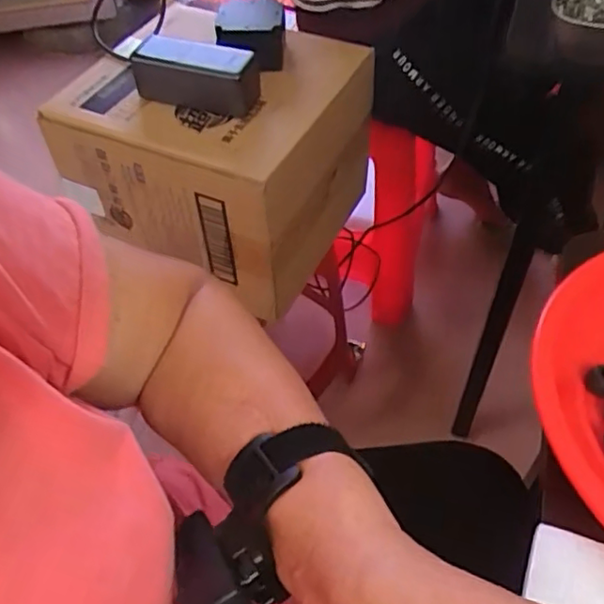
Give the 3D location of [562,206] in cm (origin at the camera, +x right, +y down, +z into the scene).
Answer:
(43.9, -16.2, 103.5)

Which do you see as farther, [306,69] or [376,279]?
[376,279]

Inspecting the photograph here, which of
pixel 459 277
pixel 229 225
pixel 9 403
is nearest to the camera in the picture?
pixel 9 403

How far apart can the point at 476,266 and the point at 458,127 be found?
1.792 ft

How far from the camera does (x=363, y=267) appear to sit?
121.3cm

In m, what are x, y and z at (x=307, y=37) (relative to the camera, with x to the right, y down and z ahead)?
(0.007, -0.326, 0.762)

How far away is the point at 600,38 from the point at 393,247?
2.228ft

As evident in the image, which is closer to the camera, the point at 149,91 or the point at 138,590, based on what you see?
the point at 138,590

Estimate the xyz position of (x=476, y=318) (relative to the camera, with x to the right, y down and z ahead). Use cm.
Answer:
(40.4, 3.9, 142.1)

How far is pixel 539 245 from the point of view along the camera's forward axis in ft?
3.703

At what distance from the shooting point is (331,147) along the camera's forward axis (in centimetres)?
73.6

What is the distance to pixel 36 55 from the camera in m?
2.031

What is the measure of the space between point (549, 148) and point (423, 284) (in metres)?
0.582

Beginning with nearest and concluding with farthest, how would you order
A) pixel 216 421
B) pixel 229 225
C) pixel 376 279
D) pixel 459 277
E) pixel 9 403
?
pixel 9 403, pixel 216 421, pixel 229 225, pixel 376 279, pixel 459 277

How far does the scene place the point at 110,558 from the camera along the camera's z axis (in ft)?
0.851

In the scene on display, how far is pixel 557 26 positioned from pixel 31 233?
488 mm

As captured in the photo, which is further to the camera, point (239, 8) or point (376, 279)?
point (376, 279)

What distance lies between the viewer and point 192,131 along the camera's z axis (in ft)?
2.127

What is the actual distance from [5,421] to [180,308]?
5.61 inches

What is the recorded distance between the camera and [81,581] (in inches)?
9.68

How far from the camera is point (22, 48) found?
2.027m

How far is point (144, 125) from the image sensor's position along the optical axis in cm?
65.6

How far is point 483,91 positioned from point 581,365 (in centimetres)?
65.6
